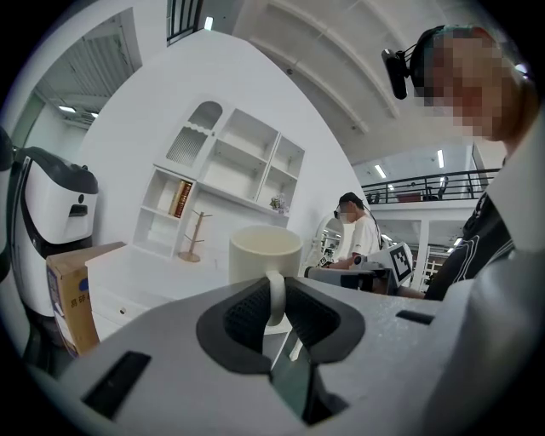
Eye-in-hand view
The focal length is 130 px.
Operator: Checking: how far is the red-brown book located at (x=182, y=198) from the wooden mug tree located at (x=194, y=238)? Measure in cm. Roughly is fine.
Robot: Around 29 centimetres.
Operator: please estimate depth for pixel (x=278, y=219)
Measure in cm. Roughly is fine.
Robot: 115 centimetres or so.
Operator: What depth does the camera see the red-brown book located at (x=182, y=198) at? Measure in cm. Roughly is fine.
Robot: 69 centimetres from the camera.
